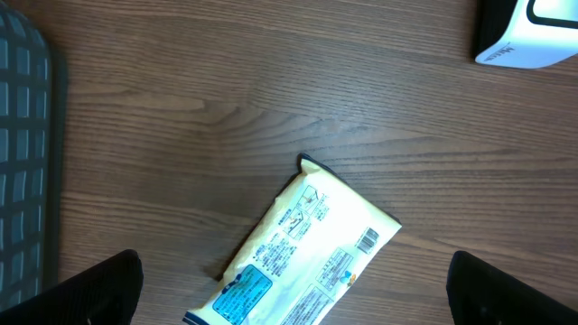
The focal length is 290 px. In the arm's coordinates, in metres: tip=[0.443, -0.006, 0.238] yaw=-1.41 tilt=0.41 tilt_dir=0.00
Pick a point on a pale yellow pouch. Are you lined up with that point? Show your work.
Pale yellow pouch: at (321, 233)
Where the gripper would land: (274, 181)
Error right in the image: about 0.051 m
Error up in the image: about -0.054 m
Image right, in the arm's axes = (cos(yaw), sin(yaw)) = (cos(-1.41), sin(-1.41)) = (0.160, -0.987)
Image up, in the arm's axes = (-sin(yaw), cos(yaw)) = (0.987, 0.160)
Move = error right * image right + error up * image up = 0.051 * (0.160, -0.987) + (-0.054) * (0.987, 0.160) = (-0.045, -0.059) m
New position = tip + move = (0.443, -0.006) + (-0.045, -0.059) = (0.398, -0.065) m
Length of the move = sqrt((-0.045)^2 + (-0.059)^2) = 0.074 m
Lined up (within 0.02 m)? 0.074 >= 0.02, so no
